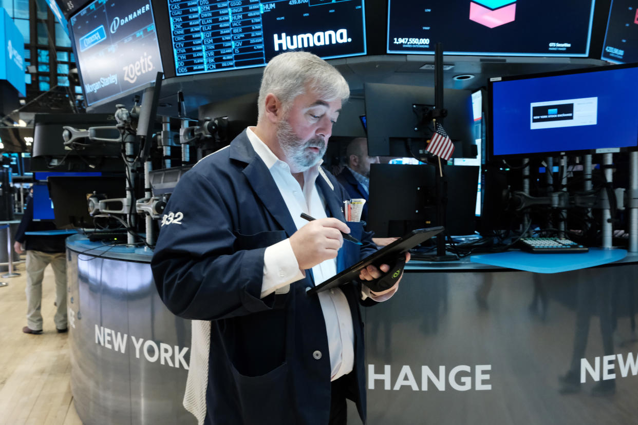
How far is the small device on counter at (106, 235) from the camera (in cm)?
310.2
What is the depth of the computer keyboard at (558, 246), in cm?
211.9
